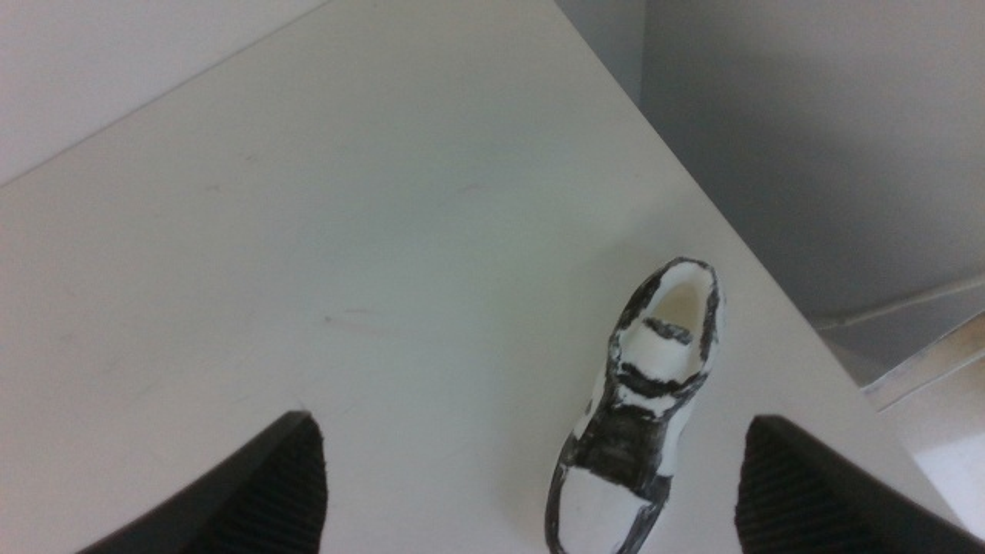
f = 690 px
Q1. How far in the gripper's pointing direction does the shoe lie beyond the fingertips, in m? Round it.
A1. 0.18 meters.

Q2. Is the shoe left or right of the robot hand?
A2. Right.

